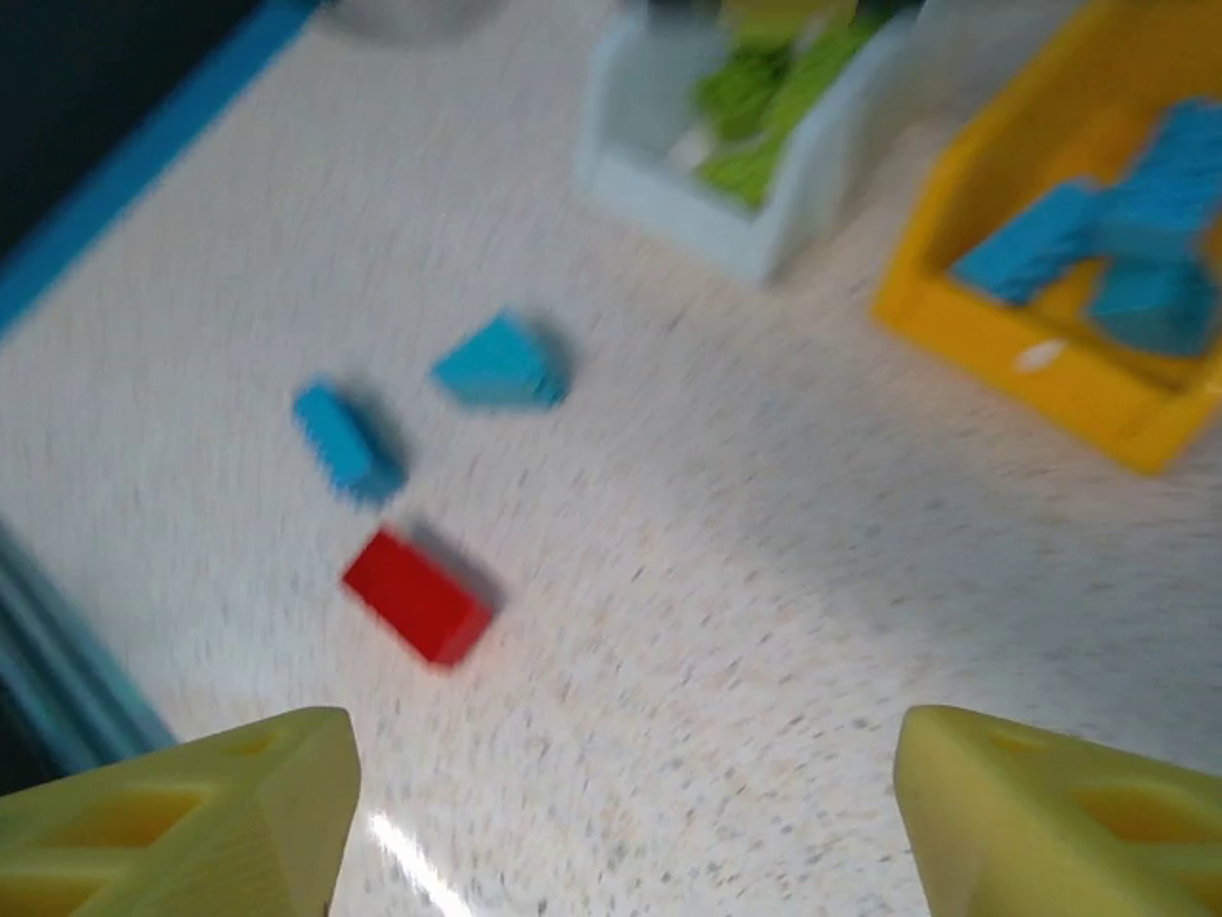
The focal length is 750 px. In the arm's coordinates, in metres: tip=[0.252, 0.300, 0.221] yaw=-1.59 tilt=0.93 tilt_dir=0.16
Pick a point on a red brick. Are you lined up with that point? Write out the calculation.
Red brick: pixel (417, 597)
Spot straight below the gripper: (760, 794)
Offset right in the image ≈ -0.134 m
Offset up in the image ≈ 0.077 m
Image right, in the arm's axes = (cos(yaw), sin(yaw)) = (cos(-1.59), sin(-1.59)) = (-0.019, -1.000)
Image up, in the arm's axes = (-sin(yaw), cos(yaw)) = (1.000, -0.019)
Move = offset right * image right + offset up * image up = -0.134 * (-0.019, -1.000) + 0.077 * (1.000, -0.019) = (0.080, 0.133) m
Target = tip + move = (0.252, 0.300) + (0.080, 0.133) = (0.332, 0.433) m
Distance to move = sqrt(0.080^2 + 0.133^2) = 0.155 m
Lined up (within 0.02 m)? 0.155 >= 0.02, so no
